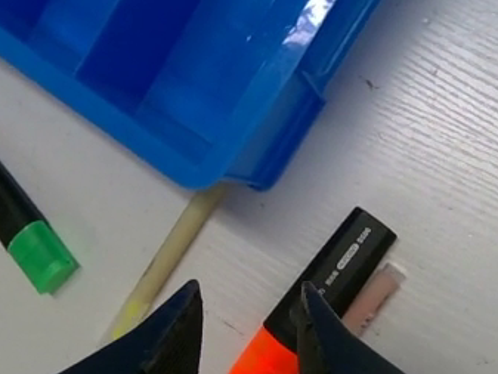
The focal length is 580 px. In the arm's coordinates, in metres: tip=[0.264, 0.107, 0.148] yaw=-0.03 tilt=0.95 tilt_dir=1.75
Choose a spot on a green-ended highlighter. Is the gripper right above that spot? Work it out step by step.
Green-ended highlighter: pixel (25, 232)
Going straight down, the gripper lands at: (336, 274)
Error right in the image ≈ -0.172 m
Error up in the image ≈ 0.020 m
Image right, in the arm's axes = (cos(yaw), sin(yaw)) = (cos(-0.03), sin(-0.03)) = (1.000, -0.030)
Image up, in the arm's axes = (-sin(yaw), cos(yaw)) = (0.030, 1.000)
Move = error right × image right + error up × image up = -0.172 × (1.000, -0.030) + 0.020 × (0.030, 1.000) = (-0.171, 0.025) m
Target = tip + move = (0.264, 0.107) + (-0.171, 0.025) = (0.093, 0.132) m
Distance to move = √((-0.171)² + 0.025²) = 0.173 m
Lined up (within 0.02 m)? 0.173 ≥ 0.02, so no
